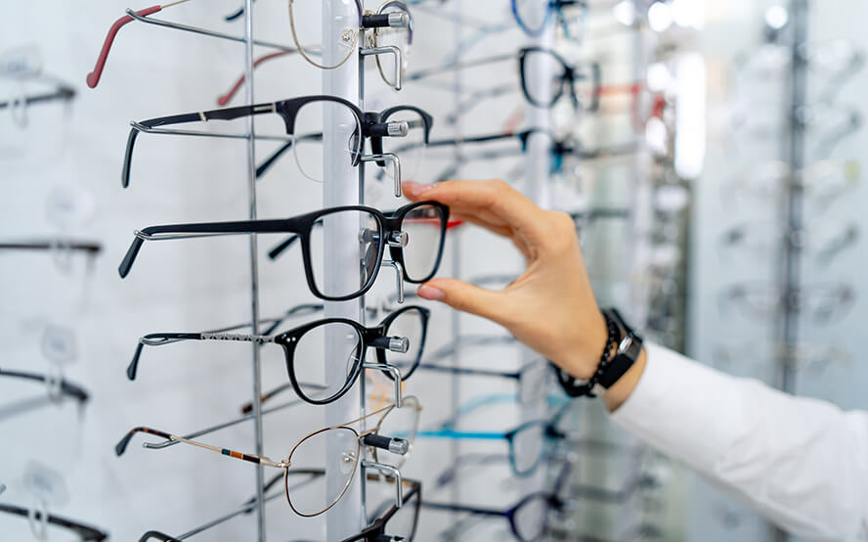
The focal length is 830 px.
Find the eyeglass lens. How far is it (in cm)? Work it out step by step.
Location: (333, 469)
Opposite edges: (303, 515), (343, 428)
Size in the image = √((343 − 303)² + (515 − 428)²) = 96 px
Physical size ≈ 4.4 cm
Distance = focal length × physical size / size in the image = 830 × 4.4 / 96 = 38.0 cm
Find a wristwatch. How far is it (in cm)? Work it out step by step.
Location: (607, 364)
Opposite edges: (574, 396), (632, 330)
Size in the image = √((632 − 574)² + (396 − 330)²) = 88 px
Physical size ≈ 5.4 cm
Distance = focal length × physical size / size in the image = 830 × 5.4 / 88 = 50.9 cm
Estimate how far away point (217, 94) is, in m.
0.441
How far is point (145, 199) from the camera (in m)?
0.437
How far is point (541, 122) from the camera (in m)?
0.565
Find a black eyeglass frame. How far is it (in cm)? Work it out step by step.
Location: (303, 234)
Opposite edges: (133, 240), (444, 240)
Size in the image = 444 − 133 = 311 px
Physical size ≈ 12.8 cm
Distance = focal length × physical size / size in the image = 830 × 12.8 / 311 = 34.2 cm
